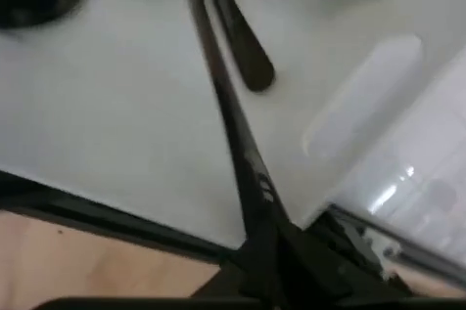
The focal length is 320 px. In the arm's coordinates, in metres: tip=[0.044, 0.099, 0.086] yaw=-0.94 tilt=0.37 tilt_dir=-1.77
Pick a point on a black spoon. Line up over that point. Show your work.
Black spoon: at (256, 67)
Going straight down, the gripper lands at: (221, 118)
Error right in the picture: about 0.017 m
Error up in the picture: about 0.030 m
Picture right, in the arm's axes = (cos(yaw), sin(yaw)) = (cos(-0.94), sin(-0.94)) = (0.590, -0.808)
Picture up, in the arm's axes = (-sin(yaw), cos(yaw)) = (0.808, 0.590)
Move = error right * picture right + error up * picture up = 0.017 * (0.590, -0.808) + 0.030 * (0.808, 0.590) = (0.034, 0.004) m
Goal = tip + move = (0.044, 0.099) + (0.034, 0.004) = (0.078, 0.103) m
Distance to move = sqrt(0.034^2 + 0.004^2) = 0.034 m
Lined up already (within 0.02 m)? 0.034 >= 0.02, so no
